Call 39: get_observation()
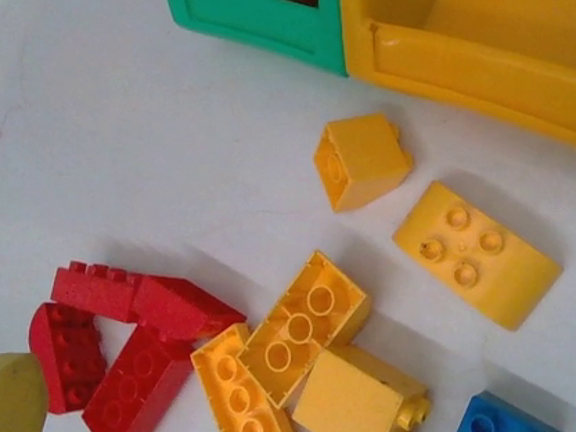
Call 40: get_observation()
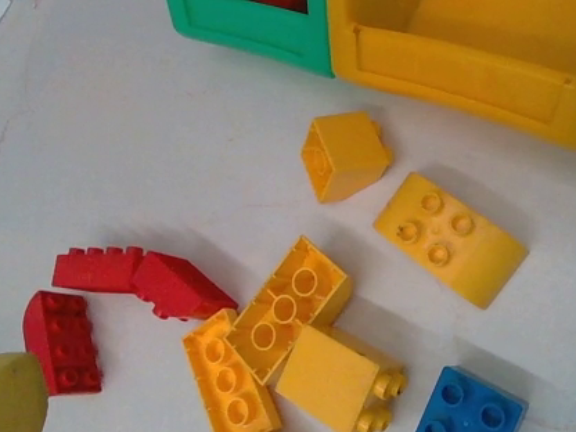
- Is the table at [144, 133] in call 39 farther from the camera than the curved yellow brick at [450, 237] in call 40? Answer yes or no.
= yes
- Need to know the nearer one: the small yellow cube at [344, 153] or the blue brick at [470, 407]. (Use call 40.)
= blue brick
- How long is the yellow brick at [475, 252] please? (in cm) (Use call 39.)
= 6.0
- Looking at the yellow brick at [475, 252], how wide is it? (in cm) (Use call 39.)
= 3.1
